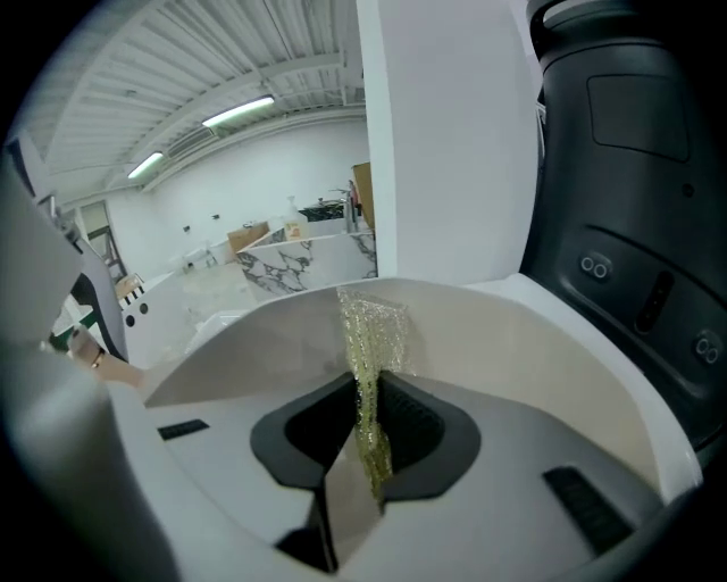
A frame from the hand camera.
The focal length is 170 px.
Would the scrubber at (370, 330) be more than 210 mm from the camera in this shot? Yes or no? no
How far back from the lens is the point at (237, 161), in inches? The camera is separated from the point at (237, 161) by 107.5 in.
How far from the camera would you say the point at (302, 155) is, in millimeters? From the lens, the point at (302, 155) is about 2906 mm away.
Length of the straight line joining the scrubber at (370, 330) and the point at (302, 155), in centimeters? The scrubber at (370, 330) and the point at (302, 155) sit about 417.4 cm from each other.
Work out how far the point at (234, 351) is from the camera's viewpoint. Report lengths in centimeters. From where the picture was taken, the point at (234, 351) is about 10.3 cm away.
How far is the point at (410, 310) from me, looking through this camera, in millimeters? The camera is separated from the point at (410, 310) by 159 mm.
